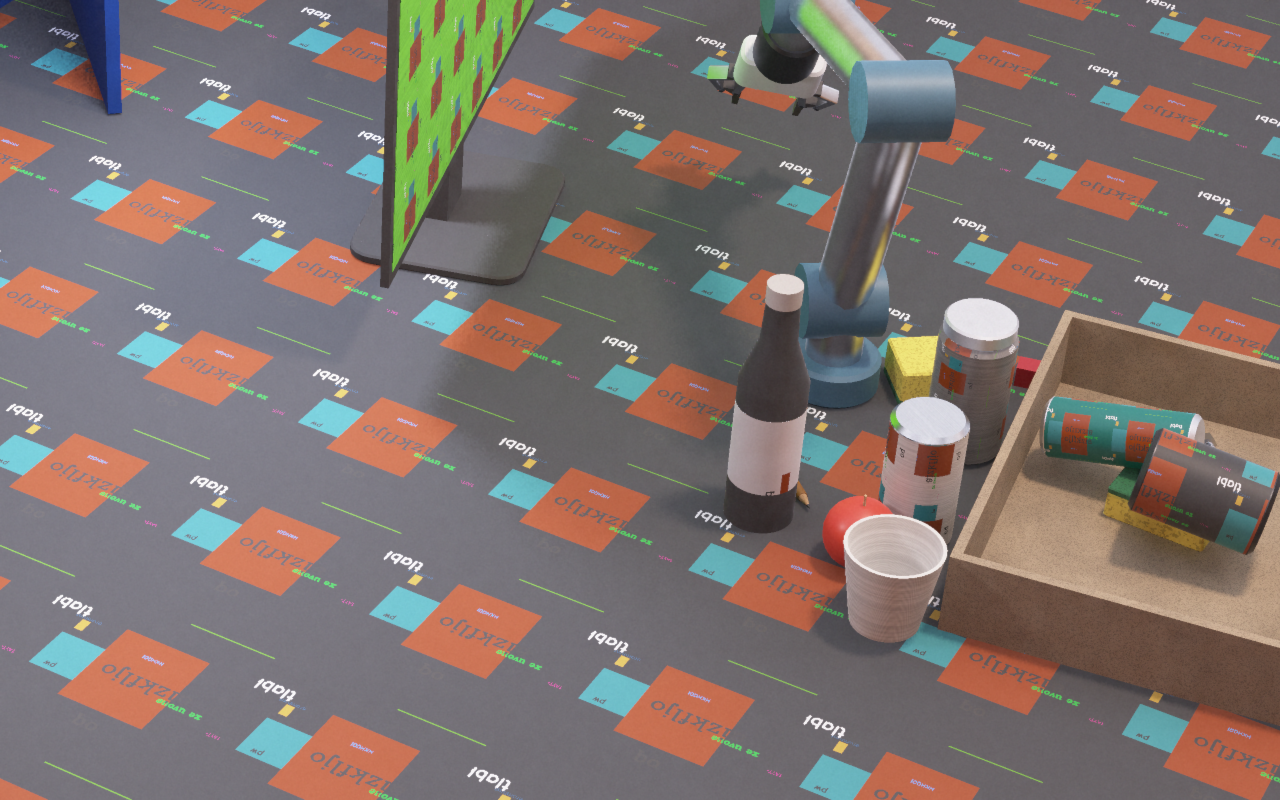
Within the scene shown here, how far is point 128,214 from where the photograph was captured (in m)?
2.86

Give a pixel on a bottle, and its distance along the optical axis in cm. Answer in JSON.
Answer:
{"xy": [769, 417], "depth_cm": 245.3}

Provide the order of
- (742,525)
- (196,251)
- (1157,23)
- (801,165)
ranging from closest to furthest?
(742,525)
(196,251)
(801,165)
(1157,23)

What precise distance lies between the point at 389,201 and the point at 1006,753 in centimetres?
71.7

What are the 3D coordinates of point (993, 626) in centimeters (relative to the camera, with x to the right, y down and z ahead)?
(28.5, 18.3, 241.2)

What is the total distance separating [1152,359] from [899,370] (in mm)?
229

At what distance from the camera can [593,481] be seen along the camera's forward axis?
256.4cm

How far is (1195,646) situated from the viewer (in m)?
2.35

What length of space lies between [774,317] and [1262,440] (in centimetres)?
53.3

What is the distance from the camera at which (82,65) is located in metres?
3.09

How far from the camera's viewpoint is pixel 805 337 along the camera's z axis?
265.0 cm

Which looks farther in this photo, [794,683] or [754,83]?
[754,83]

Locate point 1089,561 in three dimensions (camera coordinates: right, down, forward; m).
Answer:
(0.379, 0.136, 2.518)

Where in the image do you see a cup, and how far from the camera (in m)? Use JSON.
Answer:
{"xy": [891, 574], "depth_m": 2.448}

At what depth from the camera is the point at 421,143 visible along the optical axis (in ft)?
8.69

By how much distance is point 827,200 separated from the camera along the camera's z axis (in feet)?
9.77

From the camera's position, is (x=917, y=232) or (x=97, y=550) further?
(x=917, y=232)

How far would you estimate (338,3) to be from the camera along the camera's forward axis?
324.3 centimetres

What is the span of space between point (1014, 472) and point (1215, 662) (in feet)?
0.98
